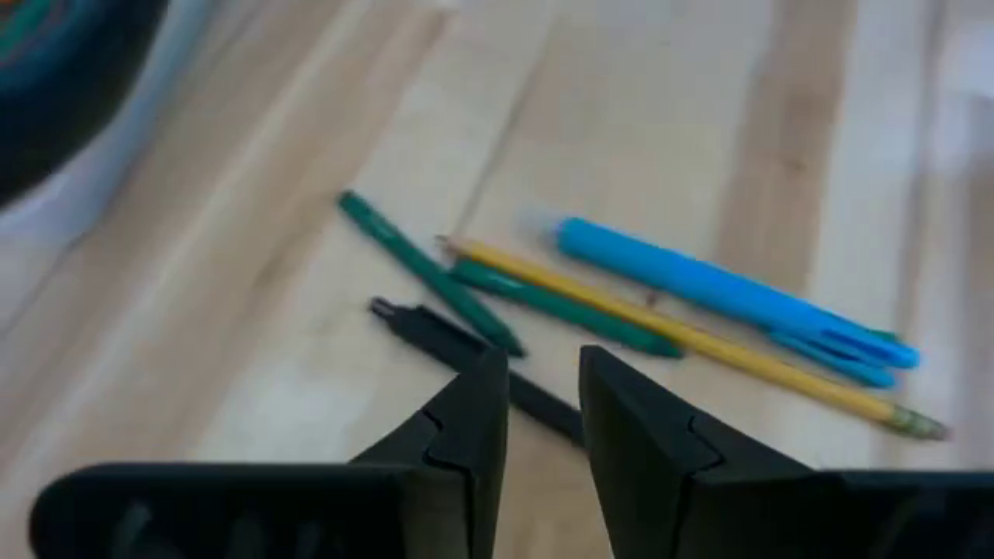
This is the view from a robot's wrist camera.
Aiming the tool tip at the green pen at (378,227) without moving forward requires six centimetres left and one centimetre up.
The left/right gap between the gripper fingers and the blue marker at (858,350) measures twelve centimetres right.
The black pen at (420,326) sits seventeen centimetres from the camera.
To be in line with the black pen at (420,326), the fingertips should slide four centimetres left.
